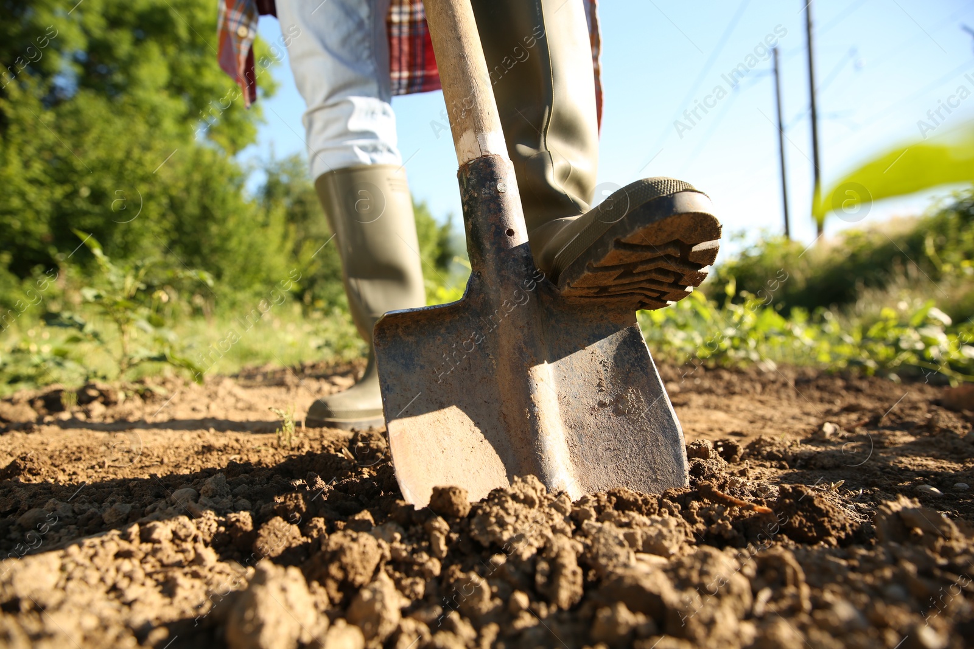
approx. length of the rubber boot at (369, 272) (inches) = 12.3
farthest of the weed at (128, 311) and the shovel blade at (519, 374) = weed
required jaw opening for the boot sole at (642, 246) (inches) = 3.6
